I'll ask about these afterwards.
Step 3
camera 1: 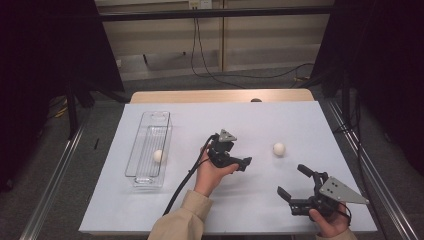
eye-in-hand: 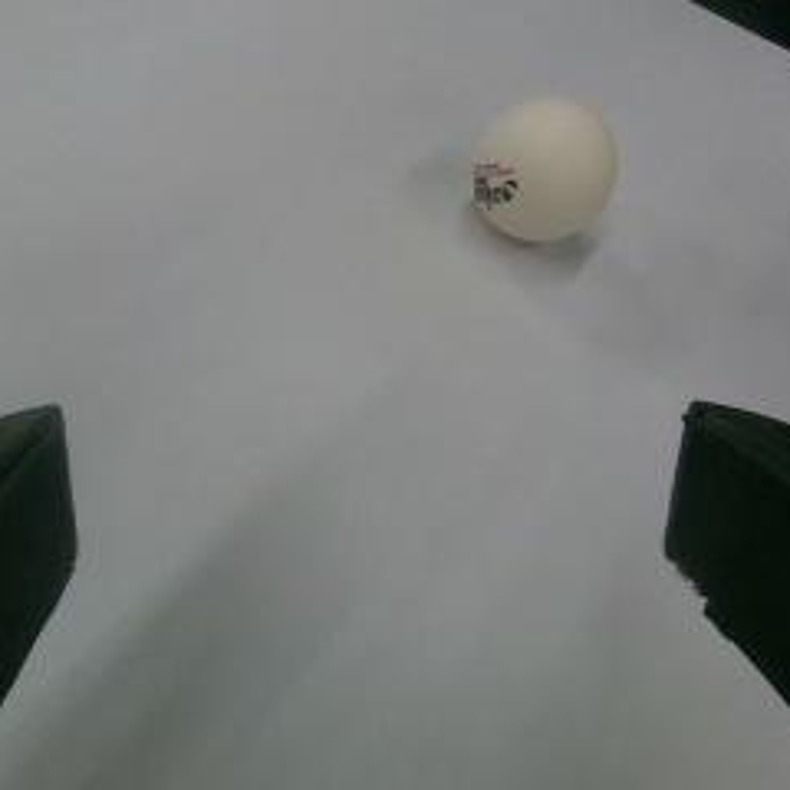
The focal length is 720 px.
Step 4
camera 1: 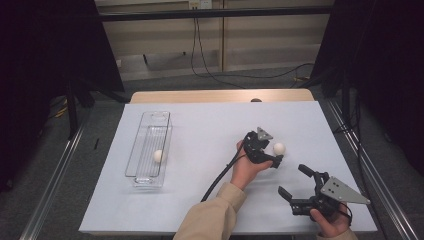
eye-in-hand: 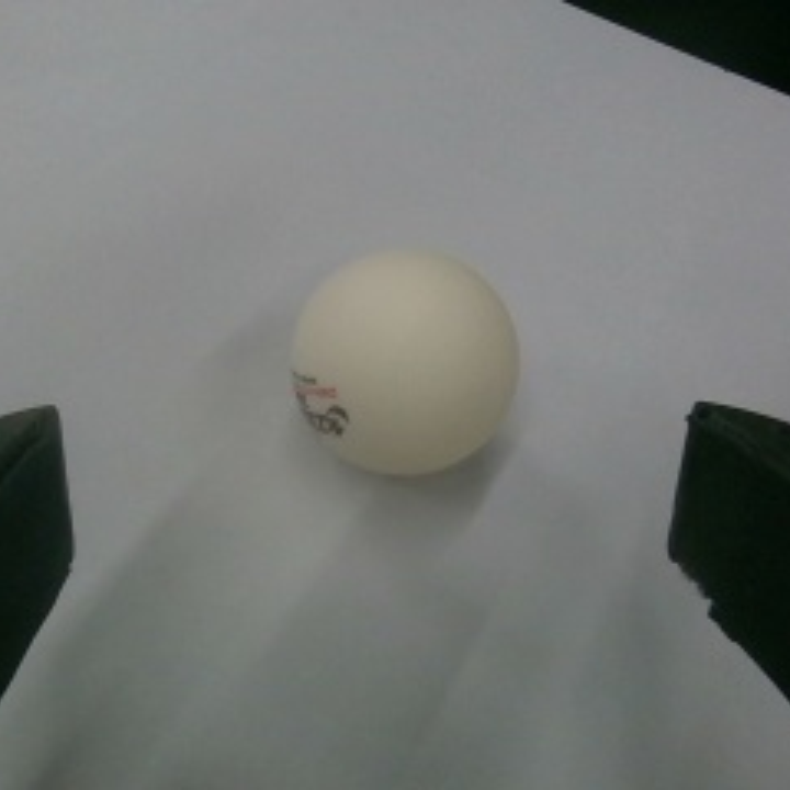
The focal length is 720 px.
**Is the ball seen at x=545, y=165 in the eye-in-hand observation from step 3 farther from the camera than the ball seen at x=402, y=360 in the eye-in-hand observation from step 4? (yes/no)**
Yes

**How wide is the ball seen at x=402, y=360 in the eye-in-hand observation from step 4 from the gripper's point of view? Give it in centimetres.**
About 4 cm

